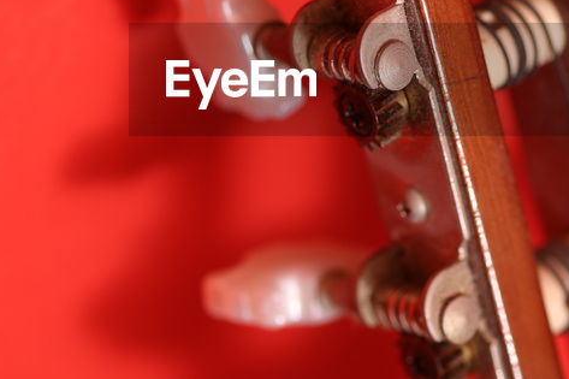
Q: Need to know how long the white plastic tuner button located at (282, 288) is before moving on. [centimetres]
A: Approximately 1.8 cm
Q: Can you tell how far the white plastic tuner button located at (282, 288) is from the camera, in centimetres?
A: Approximately 28.0 cm
